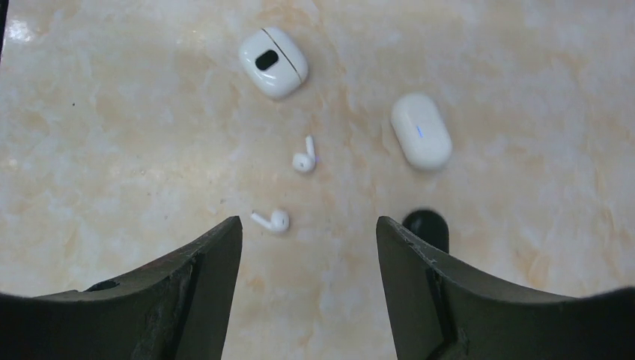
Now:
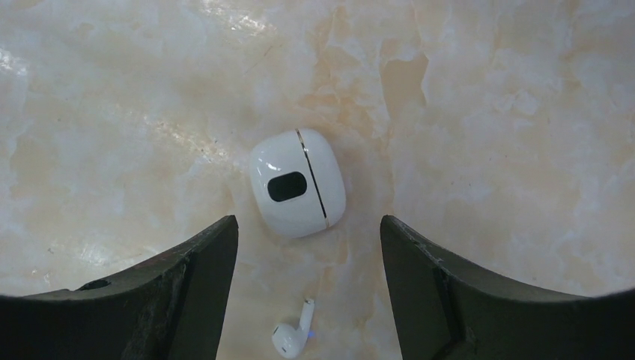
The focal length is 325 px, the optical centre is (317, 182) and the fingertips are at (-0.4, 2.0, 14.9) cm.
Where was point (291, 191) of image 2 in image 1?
[270, 61]
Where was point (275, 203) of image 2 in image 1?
[262, 72]
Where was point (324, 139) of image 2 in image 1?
[281, 30]
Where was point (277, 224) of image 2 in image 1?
[268, 89]
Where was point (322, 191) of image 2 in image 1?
[289, 57]
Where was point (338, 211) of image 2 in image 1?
[303, 68]
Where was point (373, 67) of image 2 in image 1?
out of view
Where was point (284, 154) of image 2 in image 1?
[259, 43]
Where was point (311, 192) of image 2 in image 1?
[282, 59]
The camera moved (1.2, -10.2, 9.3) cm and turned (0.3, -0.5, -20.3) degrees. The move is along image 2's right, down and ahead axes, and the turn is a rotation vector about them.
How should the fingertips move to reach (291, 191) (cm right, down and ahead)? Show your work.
Match in image 1: (270, 61)
Lens distortion: small
With the camera's turn undone = (270, 61) rotated by (-0.3, 0.5, 20.3) degrees = (317, 55)
Disparity in y = 55 - 191 = -136 px
Pixels from centre = 55 - 182 = -127 px
Depth = (focal length * move down - pixels from centre * move ahead) / disparity = (325 * (-10.2) - (-127) * 9.3) / (-136) = (-3315 - (-1181.1)) / (-136) = -2133.9 / (-136) = 15.7 cm
Right of the camera = (x - centre x) * depth / focal length = (291 - 317) * 15.7 / 325 = -1.3 cm
Down from the camera = (y - centre y) * depth / focal length = (191 - 182) * 15.7 / 325 = 0.4 cm
From the fingertips = (right, down, depth) - fingertips = (-1.3, 0.4, 15.7) - (-0.4, 2.0, 14.9) = (-0.9, -1.6, 0.8) cm
Between the fingers? no
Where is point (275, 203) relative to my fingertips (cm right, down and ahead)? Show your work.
Match in image 1: (262, 72)
Lens distortion: small
With the camera's turn undone = (262, 72) rotated by (-0.3, 0.5, 20.3) degrees = (306, 62)
Disparity in y = 62 - 203 = -141 px
Pixels from centre = 62 - 182 = -120 px
Depth = (focal length * move down - pixels from centre * move ahead) / disparity = (325 * (-10.2) - (-120) * 9.3) / (-141) = (-3315 - (-1116)) / (-141) = -2199 / (-141) = 15.6 cm
Right of the camera = (x - centre x) * depth / focal length = (275 - 317) * 15.6 / 325 = -2.0 cm
Down from the camera = (y - centre y) * depth / focal length = (203 - 182) * 15.6 / 325 = 1.0 cm
From the fingertips = (right, down, depth) - fingertips = (-2.0, 1.0, 15.6) - (-0.4, 2.0, 14.9) = (-1.6, -1.0, 0.7) cm
Between the fingers? maybe
